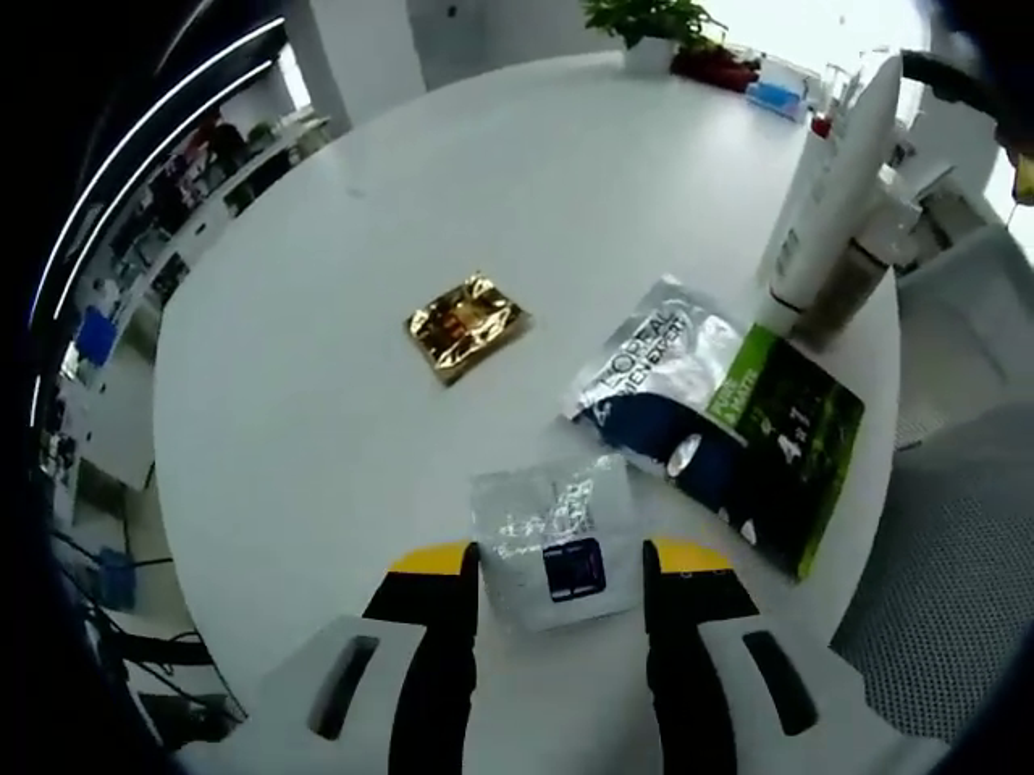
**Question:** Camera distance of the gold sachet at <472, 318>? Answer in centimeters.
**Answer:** 20.0 centimeters

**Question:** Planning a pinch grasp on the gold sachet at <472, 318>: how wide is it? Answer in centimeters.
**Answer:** 6.1 centimeters

